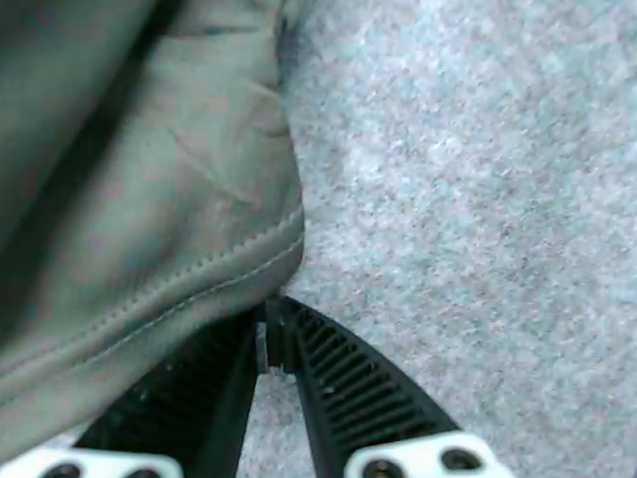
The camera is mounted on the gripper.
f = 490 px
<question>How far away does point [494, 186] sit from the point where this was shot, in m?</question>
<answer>About 0.119 meters.</answer>
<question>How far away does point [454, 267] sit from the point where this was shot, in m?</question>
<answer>About 0.123 meters.</answer>
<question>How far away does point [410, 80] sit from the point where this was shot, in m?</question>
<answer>About 0.108 meters.</answer>
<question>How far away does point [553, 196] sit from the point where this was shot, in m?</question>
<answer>About 0.122 meters.</answer>
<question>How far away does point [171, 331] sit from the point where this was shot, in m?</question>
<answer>About 0.102 meters.</answer>
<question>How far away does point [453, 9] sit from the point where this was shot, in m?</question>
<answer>About 0.106 meters.</answer>
